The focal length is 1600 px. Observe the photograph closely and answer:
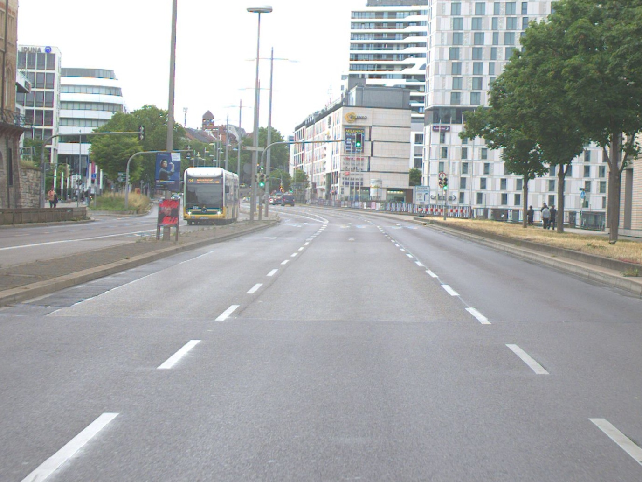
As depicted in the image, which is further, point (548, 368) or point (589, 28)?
point (589, 28)

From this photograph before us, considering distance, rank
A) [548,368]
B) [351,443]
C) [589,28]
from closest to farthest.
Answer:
[351,443]
[548,368]
[589,28]

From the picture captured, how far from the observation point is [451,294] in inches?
1049

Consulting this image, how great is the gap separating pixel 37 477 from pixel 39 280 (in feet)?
57.5

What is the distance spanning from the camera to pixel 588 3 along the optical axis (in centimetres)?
5638

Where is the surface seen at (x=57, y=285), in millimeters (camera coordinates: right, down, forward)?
(-4169, 704, 25348)

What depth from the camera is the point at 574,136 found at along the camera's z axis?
236ft

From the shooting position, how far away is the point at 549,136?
75.7m

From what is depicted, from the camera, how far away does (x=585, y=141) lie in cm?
7197

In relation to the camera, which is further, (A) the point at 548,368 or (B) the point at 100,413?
(A) the point at 548,368

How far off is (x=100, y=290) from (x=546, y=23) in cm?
3554

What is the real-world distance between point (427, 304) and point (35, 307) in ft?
19.1

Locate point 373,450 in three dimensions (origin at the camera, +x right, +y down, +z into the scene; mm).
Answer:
(320, 1279, 9846)

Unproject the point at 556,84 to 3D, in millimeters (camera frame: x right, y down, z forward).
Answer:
(8618, -5684, 58260)

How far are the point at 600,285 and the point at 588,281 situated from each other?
63.9 inches

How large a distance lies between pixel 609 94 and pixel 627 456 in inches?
1860

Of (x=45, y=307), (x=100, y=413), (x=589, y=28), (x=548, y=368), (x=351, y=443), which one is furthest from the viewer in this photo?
(x=589, y=28)

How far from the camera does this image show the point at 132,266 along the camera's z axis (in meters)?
33.3

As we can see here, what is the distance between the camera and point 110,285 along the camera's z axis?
2738cm

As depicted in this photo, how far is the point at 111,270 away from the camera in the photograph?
3060 cm

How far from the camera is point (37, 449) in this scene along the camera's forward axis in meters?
9.69

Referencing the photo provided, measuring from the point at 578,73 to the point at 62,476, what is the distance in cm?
5030
